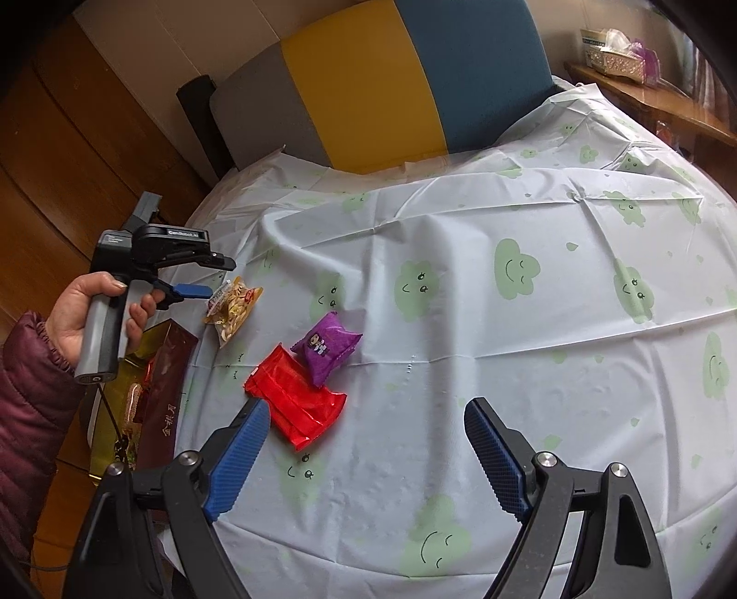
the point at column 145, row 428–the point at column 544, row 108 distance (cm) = 101.4
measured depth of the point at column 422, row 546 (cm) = 14.8
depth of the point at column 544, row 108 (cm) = 46.6
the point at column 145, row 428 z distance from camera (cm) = 23.9
